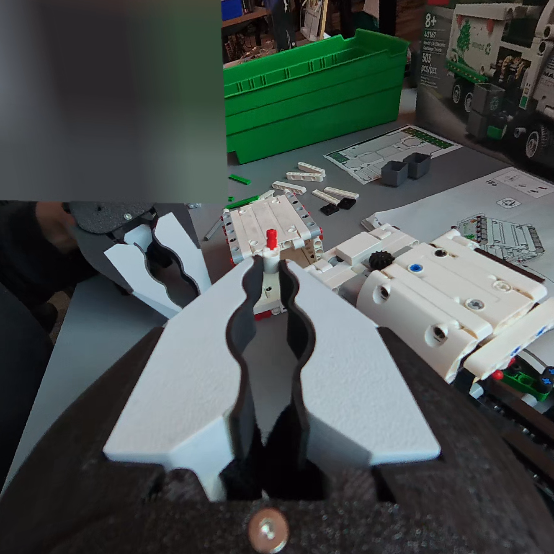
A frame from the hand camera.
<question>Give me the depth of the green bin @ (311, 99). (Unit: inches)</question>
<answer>20.1 inches.</answer>
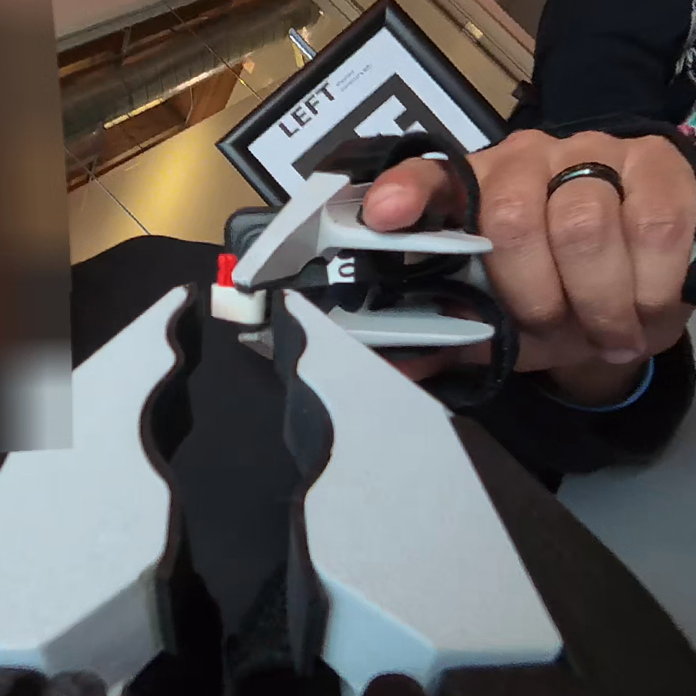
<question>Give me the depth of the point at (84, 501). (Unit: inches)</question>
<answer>3.0 inches.</answer>
